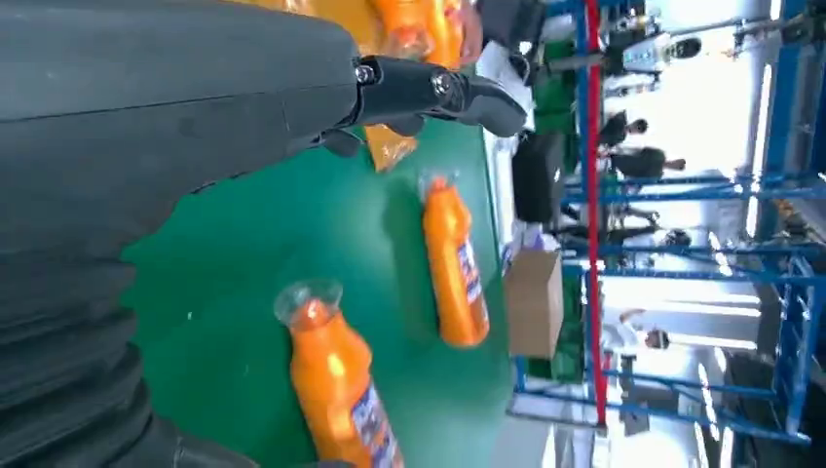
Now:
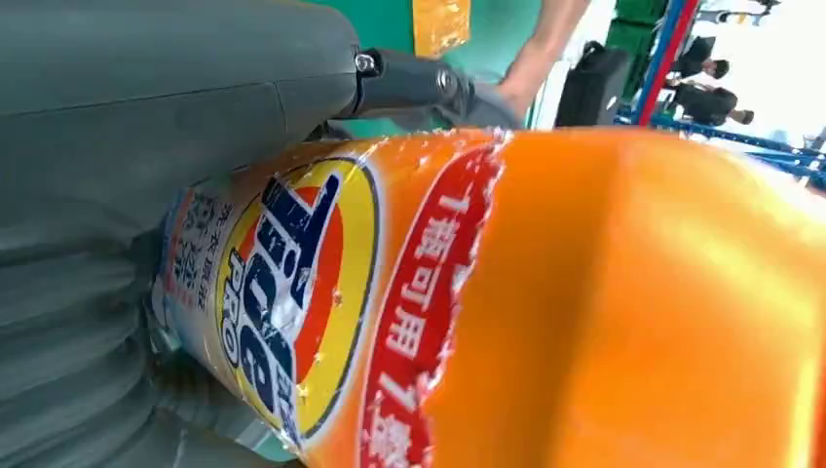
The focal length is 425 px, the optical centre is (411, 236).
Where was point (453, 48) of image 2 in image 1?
[405, 155]
